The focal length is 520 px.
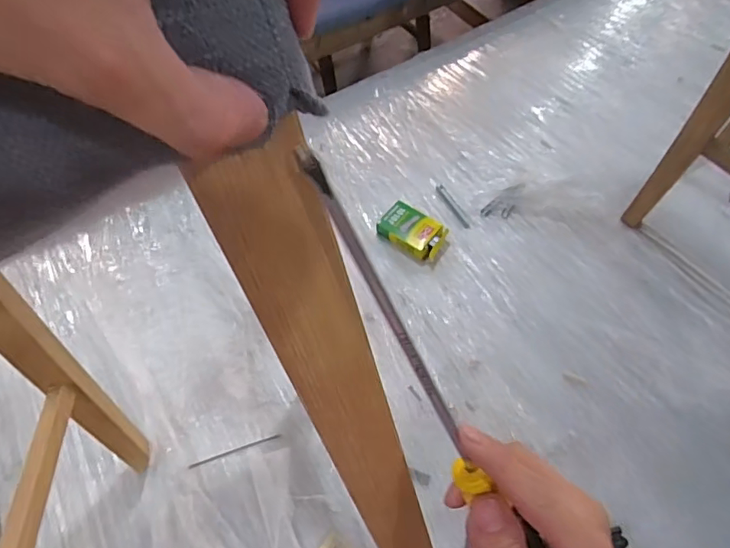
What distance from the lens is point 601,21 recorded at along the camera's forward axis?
53.59 inches

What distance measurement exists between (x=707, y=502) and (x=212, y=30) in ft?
2.966

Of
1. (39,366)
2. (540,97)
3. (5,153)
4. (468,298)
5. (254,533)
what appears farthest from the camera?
(540,97)

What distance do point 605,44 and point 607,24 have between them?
82 mm

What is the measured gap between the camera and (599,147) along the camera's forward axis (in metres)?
1.123

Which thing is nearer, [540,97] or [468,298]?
[468,298]

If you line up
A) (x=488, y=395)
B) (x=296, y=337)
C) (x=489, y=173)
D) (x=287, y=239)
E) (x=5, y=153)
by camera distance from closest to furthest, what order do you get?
(x=5, y=153) → (x=287, y=239) → (x=296, y=337) → (x=488, y=395) → (x=489, y=173)

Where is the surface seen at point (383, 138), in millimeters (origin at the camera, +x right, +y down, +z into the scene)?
(43, -305, 1181)

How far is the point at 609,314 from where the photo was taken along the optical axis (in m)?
0.902

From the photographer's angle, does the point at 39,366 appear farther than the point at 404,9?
No

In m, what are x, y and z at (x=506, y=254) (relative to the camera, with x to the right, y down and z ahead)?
(0.271, -0.037, 0.991)

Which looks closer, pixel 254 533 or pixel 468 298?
pixel 254 533

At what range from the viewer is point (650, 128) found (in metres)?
1.104

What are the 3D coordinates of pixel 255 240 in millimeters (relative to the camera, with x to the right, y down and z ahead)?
(-42, -13, 203)

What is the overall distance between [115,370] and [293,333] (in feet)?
2.639

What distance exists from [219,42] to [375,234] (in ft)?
2.921

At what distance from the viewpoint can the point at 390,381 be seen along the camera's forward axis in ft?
2.933

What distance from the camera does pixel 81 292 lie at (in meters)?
0.999

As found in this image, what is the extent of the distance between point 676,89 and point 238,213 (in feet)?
4.200

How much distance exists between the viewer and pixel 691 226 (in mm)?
973

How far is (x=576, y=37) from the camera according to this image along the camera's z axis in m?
1.316

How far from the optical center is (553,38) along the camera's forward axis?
1315 millimetres

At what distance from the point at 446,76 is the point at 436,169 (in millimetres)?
322
